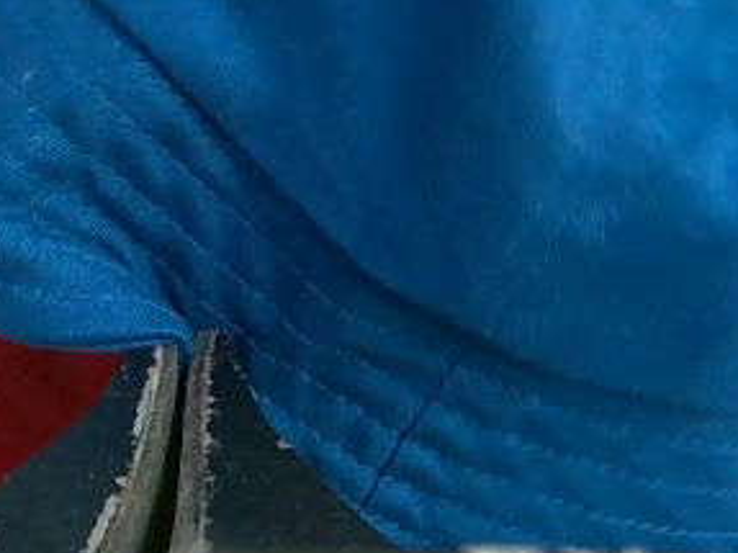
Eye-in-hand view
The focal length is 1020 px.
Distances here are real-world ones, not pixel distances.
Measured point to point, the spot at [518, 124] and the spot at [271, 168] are 4.0 cm apart.
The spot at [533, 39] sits 16.2 cm from the camera.
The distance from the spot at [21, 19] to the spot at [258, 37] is 3.6 cm.
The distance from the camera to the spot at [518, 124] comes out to 16.0 cm.
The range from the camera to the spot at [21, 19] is 14.1 cm.
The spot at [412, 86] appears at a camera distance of 15.9 cm.
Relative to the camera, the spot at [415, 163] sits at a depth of 15.8 cm.
